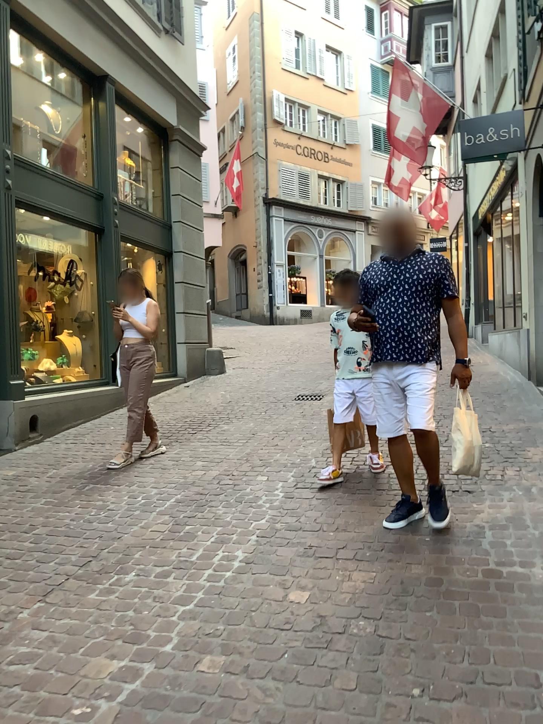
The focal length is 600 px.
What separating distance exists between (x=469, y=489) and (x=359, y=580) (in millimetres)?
1397

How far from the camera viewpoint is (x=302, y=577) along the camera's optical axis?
8.95 ft

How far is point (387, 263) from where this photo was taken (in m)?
3.35

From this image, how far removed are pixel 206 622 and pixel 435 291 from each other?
197 centimetres

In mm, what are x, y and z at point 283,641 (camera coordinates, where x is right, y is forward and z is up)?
(46, 2230, -1066)

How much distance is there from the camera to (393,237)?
10.9 feet

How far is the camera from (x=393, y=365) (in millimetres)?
3223

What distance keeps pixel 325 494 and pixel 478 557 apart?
3.96 feet

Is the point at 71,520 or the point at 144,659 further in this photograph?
the point at 71,520

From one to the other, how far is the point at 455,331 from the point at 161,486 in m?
2.28

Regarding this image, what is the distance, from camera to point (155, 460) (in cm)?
492

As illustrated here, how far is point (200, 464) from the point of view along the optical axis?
478 cm

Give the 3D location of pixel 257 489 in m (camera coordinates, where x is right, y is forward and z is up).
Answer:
(-0.09, 4.06, -0.91)

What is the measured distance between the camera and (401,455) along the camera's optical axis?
3346mm

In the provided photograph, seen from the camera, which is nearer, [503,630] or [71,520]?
[503,630]

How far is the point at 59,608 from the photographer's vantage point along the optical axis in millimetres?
2590

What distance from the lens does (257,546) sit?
311 cm

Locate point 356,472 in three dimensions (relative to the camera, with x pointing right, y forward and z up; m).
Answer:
(0.60, 4.18, -0.82)

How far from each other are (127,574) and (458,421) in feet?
5.88

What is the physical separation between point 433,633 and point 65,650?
1374mm
